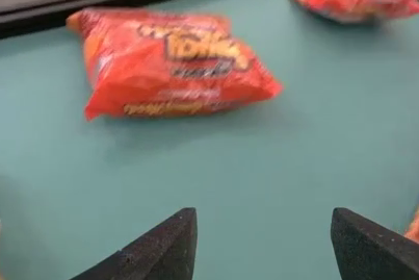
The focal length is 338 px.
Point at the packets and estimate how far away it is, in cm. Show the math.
Position in the image: (168, 62)
Edges: (84, 64), (257, 56)
Span in the image = sqrt((257 - 84)**2 + (64 - 56)**2) = 173 px
Physical span ~ 13.7 cm
Distance = focal length * physical span / span in the image = 338 * 13.7 / 173 = 26.8 cm
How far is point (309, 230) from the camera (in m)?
0.235
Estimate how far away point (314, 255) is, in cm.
22.5
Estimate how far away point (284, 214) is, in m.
0.238
